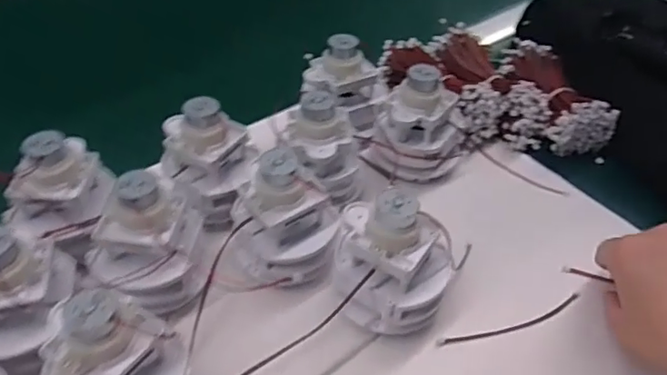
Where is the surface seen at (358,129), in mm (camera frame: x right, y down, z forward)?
(20, -47, 458)

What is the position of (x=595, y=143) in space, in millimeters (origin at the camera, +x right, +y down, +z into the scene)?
(222, -38, 477)

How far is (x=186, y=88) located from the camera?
1035mm

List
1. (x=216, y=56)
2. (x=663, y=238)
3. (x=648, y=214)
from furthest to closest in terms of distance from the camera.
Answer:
(x=216, y=56)
(x=648, y=214)
(x=663, y=238)

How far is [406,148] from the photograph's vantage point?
430 mm

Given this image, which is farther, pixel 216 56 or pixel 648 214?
pixel 216 56

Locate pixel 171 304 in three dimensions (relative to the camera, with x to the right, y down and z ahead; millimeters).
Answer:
(-100, 72, 348)

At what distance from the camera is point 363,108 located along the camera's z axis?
1.488 ft

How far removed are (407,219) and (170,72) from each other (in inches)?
31.38

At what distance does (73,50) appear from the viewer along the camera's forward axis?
2.771 ft

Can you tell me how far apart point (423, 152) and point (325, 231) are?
11.4 centimetres

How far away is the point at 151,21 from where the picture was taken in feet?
3.075

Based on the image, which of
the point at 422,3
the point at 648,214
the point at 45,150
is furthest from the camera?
the point at 422,3

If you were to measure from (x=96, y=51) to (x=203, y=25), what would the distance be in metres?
0.216

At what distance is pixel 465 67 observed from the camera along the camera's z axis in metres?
0.520

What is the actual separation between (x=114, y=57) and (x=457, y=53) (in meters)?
0.607

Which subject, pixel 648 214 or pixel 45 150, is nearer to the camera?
pixel 45 150

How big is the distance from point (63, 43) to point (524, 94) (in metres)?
0.682

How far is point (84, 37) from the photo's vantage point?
854 millimetres

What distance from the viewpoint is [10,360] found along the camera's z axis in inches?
11.72

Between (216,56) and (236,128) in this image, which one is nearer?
(236,128)

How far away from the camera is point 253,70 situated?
1131 millimetres

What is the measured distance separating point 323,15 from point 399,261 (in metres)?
0.971
